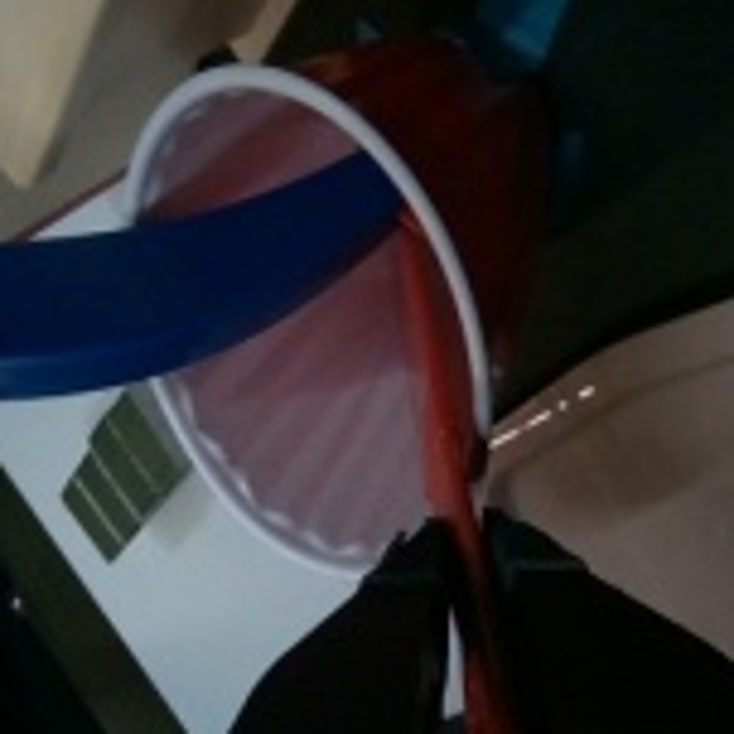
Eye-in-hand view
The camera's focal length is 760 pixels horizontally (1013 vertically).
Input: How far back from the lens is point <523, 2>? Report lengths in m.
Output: 0.24 m.
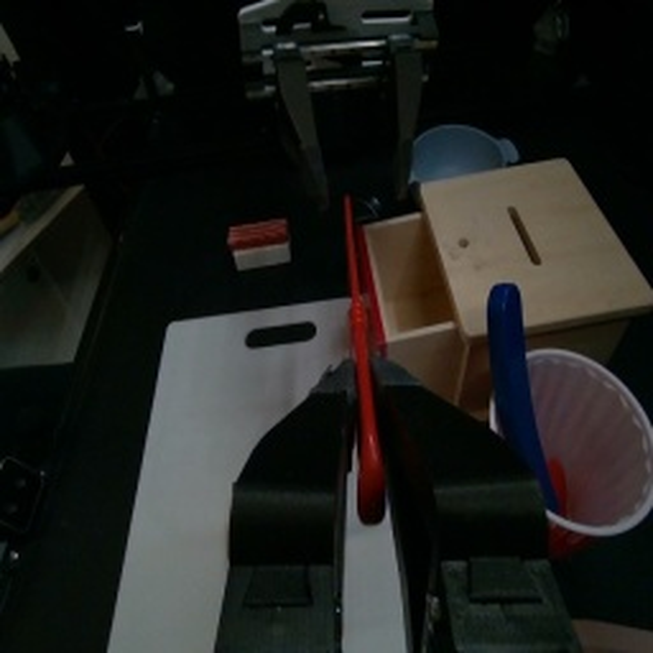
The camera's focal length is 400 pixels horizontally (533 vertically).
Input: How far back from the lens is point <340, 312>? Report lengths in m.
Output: 0.47 m.
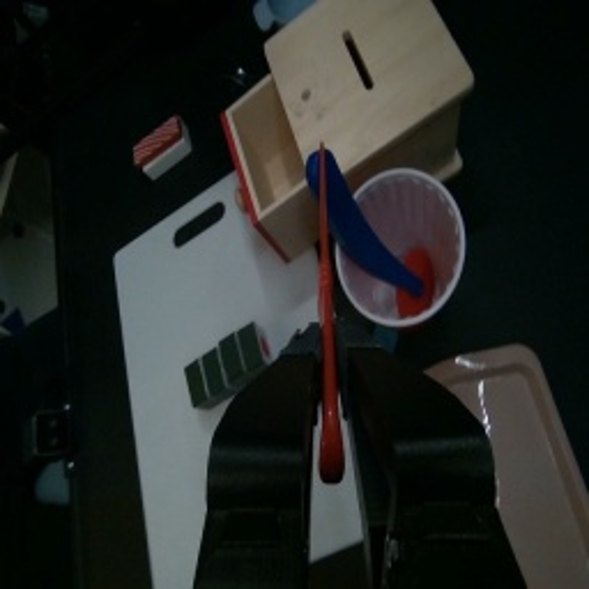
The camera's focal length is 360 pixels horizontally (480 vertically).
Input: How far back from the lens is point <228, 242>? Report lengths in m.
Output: 0.46 m.
